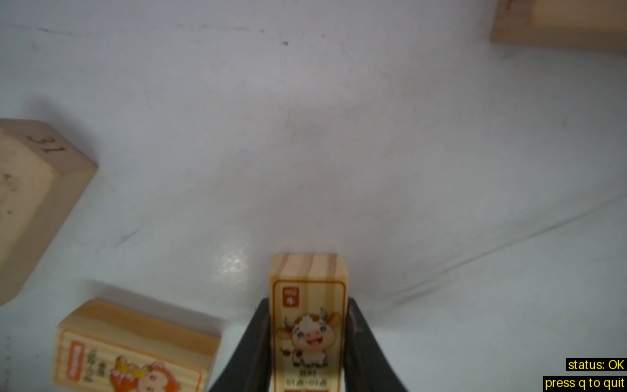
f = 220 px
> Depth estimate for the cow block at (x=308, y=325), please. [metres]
0.081 m
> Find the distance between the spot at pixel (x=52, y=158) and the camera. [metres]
0.073 m
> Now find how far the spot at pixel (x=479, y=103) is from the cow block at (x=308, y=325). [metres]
0.098 m
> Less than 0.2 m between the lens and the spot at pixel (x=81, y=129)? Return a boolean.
true
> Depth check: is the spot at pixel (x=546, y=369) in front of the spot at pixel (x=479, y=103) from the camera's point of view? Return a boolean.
false
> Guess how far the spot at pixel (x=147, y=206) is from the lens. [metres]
0.089 m
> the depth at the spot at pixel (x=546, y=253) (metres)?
0.091 m
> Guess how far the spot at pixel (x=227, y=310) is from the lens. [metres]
0.099 m
